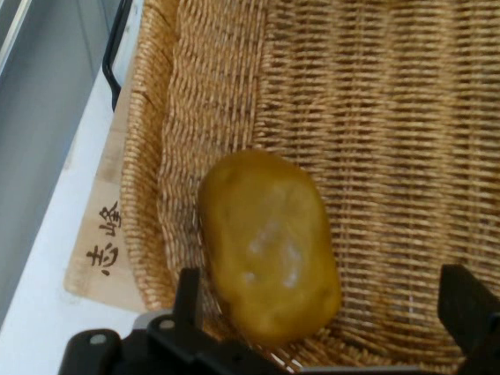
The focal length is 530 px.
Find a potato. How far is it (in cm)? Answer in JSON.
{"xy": [272, 244], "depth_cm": 23.1}
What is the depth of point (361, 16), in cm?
30.0
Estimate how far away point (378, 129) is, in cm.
28.4
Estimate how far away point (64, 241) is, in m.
0.330
